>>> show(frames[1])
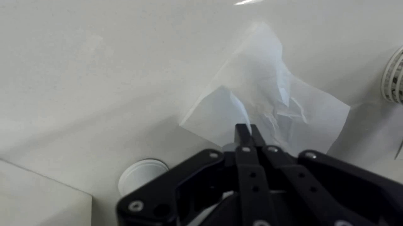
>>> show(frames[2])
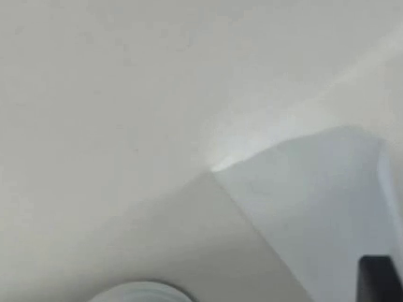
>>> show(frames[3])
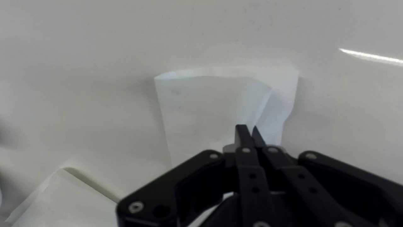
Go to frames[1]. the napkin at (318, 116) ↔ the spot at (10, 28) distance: 305 mm.
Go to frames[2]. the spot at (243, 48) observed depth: 230 mm.
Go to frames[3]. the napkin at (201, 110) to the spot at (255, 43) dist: 75 mm.
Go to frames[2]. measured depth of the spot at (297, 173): 245 mm.
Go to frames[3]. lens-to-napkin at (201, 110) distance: 218 mm.
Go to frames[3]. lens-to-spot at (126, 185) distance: 278 mm.
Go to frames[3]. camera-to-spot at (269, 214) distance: 74 mm.
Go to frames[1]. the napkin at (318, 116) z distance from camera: 284 mm.
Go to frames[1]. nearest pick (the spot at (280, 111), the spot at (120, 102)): The spot at (120, 102).
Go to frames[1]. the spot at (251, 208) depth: 76 mm.
